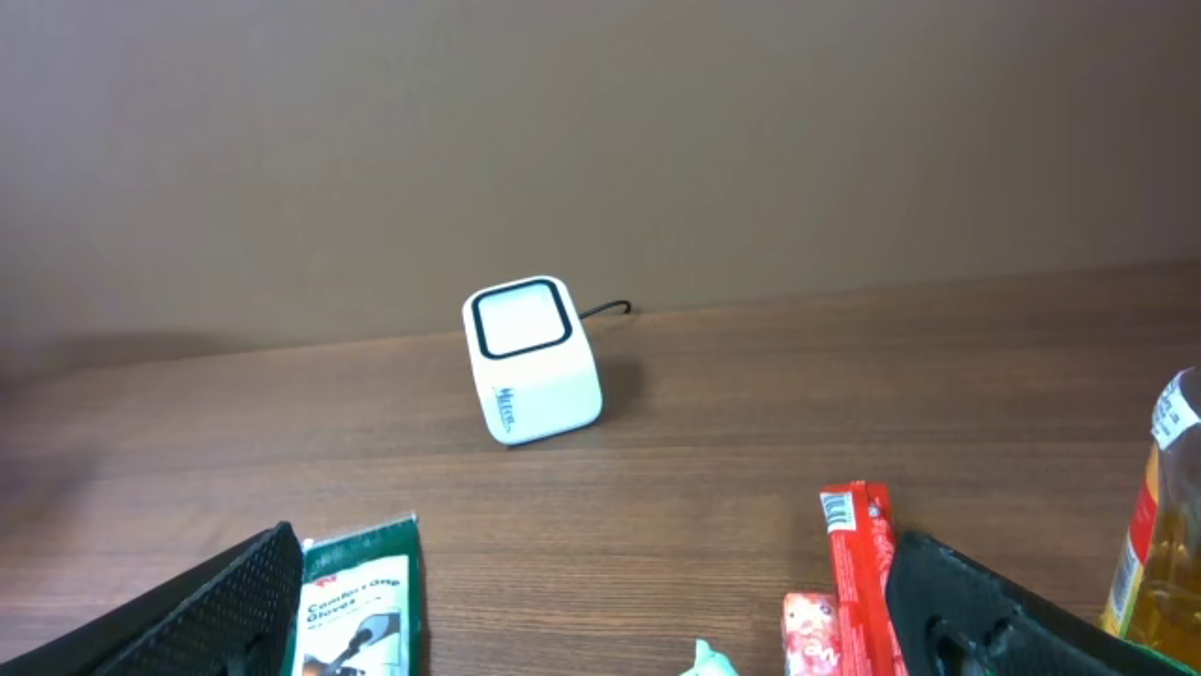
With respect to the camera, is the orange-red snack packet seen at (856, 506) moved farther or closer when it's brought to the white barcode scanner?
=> Farther
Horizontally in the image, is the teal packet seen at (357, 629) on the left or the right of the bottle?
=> Left
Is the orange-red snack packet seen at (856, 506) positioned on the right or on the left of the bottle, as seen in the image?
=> Left
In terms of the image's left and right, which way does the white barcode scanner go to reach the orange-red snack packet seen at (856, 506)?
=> Right
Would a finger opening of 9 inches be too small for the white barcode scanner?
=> No
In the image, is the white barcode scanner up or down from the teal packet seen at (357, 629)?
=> Up
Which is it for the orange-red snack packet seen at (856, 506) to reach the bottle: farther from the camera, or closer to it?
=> Closer
